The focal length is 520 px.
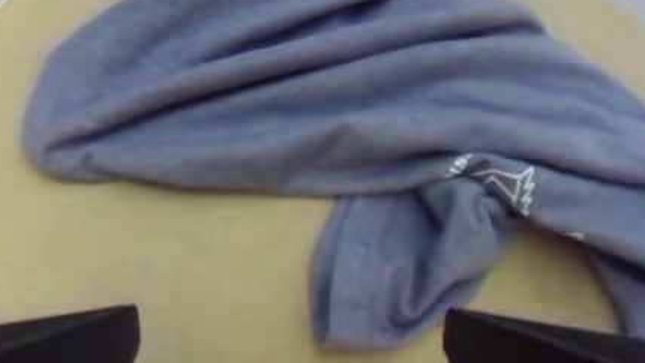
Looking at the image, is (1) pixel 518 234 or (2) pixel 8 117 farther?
(1) pixel 518 234

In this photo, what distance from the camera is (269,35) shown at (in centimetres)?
26.1

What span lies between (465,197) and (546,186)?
0.05 meters

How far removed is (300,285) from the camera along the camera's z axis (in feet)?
0.77

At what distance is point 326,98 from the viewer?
247 millimetres

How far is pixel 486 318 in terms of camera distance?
0.09 metres

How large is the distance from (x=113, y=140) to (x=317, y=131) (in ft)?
0.31

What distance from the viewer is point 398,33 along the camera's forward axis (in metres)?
0.25

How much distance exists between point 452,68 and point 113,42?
17.4 centimetres

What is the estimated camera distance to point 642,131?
0.27m

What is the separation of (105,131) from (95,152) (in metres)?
0.01

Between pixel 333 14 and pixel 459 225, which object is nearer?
pixel 459 225

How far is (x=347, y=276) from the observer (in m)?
0.22

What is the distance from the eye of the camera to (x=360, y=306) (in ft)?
0.71

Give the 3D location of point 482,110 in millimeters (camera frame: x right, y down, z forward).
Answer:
(82, -36, 254)

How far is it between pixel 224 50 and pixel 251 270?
0.11 meters

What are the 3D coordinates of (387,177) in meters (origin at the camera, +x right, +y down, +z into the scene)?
(0.031, -0.002, 0.244)

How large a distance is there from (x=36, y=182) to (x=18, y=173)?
0.01m

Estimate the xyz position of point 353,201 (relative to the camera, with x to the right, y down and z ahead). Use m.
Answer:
(0.015, 0.010, 0.250)

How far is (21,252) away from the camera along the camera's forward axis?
8.04 inches
